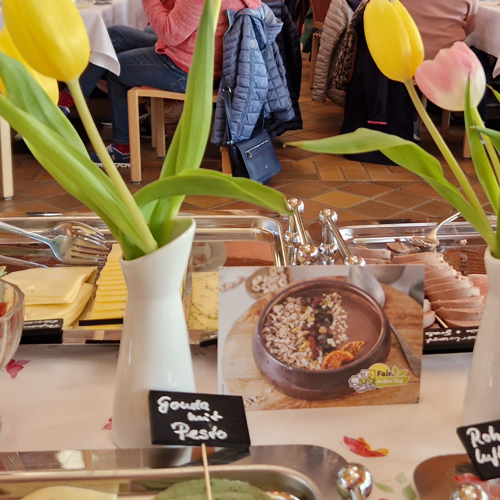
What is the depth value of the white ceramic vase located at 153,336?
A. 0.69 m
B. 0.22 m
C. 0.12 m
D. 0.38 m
A.

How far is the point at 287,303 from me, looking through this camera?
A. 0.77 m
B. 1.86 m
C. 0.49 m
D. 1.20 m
A.

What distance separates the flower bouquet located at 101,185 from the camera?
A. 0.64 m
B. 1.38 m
A.

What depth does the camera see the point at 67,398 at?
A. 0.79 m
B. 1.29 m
A.

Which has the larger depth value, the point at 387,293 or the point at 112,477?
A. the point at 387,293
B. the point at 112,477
A.

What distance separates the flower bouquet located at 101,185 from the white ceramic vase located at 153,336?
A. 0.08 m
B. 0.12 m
B.

